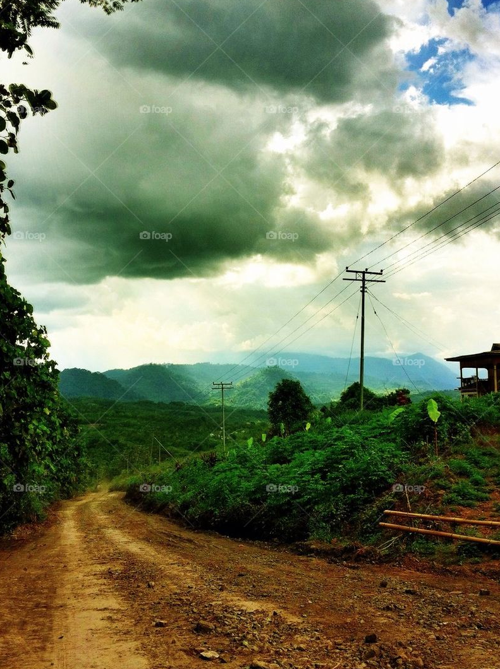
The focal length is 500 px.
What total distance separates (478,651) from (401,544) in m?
5.91

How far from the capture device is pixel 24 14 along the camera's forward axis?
5256mm

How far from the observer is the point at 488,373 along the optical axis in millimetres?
44585

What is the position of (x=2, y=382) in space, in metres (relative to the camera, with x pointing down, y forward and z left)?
(0.99, 10.53, 5.06)

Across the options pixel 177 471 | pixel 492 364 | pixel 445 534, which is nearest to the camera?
pixel 445 534

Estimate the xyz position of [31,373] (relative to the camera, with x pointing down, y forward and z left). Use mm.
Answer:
(976, 12661, 5400)

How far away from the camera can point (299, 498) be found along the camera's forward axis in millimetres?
14940

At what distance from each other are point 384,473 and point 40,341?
10.0 m

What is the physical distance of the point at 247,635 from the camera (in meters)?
6.01

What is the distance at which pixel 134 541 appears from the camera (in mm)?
16323

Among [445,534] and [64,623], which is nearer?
[64,623]

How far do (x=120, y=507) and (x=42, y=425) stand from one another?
82.8 feet

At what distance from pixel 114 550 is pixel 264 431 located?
32.4 m

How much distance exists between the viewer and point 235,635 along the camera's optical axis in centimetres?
605

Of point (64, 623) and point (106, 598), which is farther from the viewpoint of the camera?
point (106, 598)

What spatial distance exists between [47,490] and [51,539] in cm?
468

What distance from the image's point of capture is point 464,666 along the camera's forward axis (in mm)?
4960

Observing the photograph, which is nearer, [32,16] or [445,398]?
[32,16]

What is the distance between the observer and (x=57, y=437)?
17.0 meters

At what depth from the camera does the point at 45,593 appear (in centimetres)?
891

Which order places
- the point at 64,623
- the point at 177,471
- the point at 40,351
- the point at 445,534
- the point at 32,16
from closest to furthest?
1. the point at 32,16
2. the point at 64,623
3. the point at 445,534
4. the point at 40,351
5. the point at 177,471

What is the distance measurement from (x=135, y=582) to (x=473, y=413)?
13723mm

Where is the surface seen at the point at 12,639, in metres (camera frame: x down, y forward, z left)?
(3.69, 6.24, 2.86)
